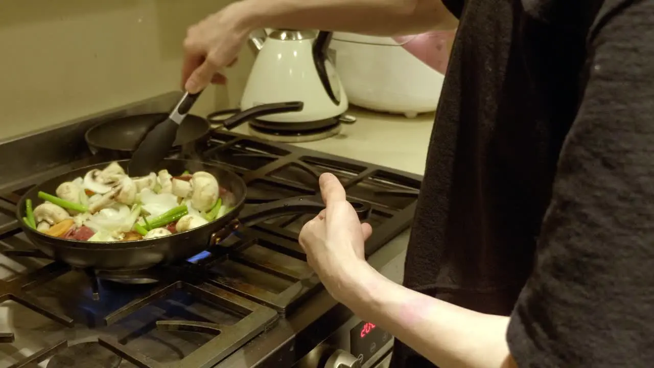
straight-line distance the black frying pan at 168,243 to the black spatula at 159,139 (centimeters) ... 29
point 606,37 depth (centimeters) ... 80
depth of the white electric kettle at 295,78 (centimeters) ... 167
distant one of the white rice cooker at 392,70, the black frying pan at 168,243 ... white rice cooker
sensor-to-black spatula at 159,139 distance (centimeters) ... 138
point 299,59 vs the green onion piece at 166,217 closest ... green onion piece at 166,217
